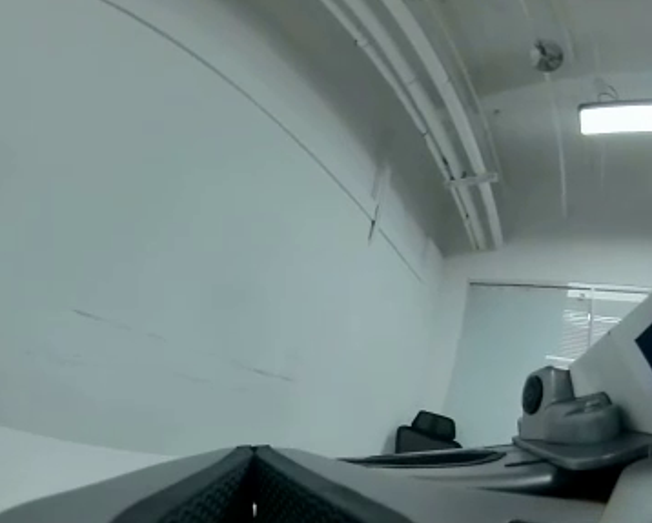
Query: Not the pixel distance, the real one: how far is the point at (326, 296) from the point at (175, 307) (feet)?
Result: 2.6 feet
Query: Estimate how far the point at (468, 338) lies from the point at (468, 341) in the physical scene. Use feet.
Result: 0.1 feet
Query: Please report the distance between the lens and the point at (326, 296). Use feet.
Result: 4.7 feet
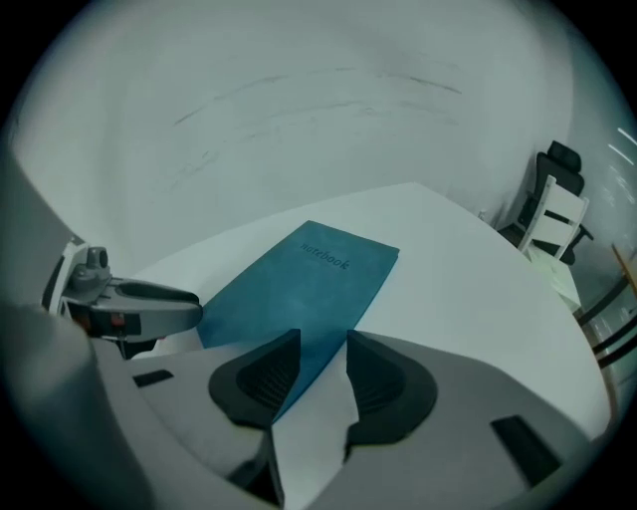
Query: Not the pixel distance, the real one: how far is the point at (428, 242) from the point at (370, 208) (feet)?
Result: 0.4 feet
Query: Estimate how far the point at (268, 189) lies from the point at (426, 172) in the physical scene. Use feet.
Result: 2.1 feet
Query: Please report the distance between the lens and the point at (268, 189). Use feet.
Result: 1.5 feet
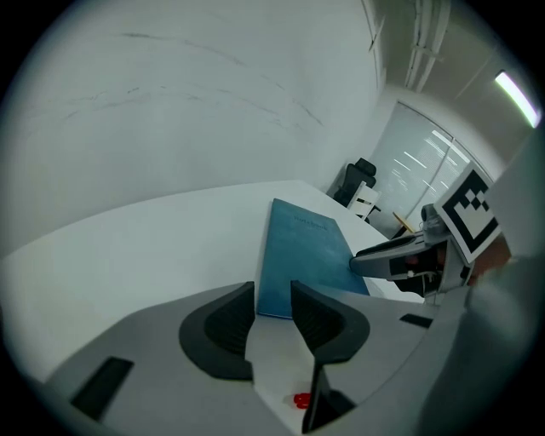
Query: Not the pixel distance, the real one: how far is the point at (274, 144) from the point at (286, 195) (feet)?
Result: 1.2 feet
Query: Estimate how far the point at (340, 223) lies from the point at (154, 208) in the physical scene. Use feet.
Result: 1.3 feet
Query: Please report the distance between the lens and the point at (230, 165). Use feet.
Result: 1.5 feet
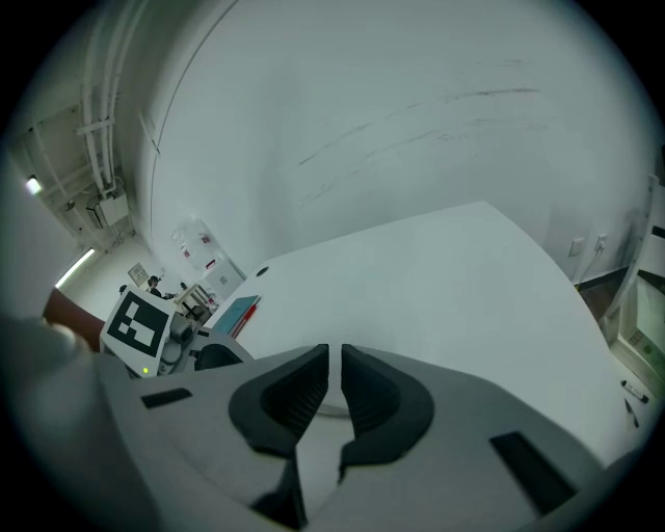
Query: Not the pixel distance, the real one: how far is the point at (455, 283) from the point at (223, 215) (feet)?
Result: 4.3 feet
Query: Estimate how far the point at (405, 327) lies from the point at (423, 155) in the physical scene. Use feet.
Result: 1.9 feet
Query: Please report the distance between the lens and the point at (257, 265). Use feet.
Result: 3.9 feet
